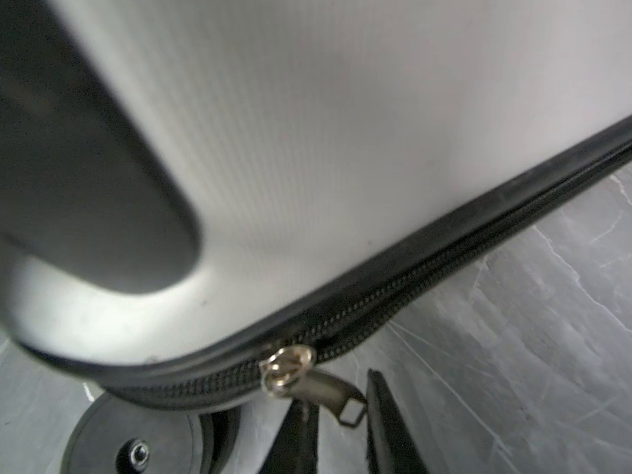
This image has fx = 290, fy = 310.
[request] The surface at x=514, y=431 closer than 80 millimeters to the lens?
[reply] No.
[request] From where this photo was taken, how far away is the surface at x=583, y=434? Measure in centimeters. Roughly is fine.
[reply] The surface at x=583, y=434 sits about 15 centimeters away.
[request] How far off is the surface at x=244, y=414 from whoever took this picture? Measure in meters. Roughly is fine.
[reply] Around 0.17 meters.
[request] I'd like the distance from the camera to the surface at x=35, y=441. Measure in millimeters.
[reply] Roughly 181 millimeters.
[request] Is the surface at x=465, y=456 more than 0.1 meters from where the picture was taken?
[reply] Yes.
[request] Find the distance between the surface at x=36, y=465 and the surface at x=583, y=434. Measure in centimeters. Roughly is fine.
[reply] Just about 29 centimeters.
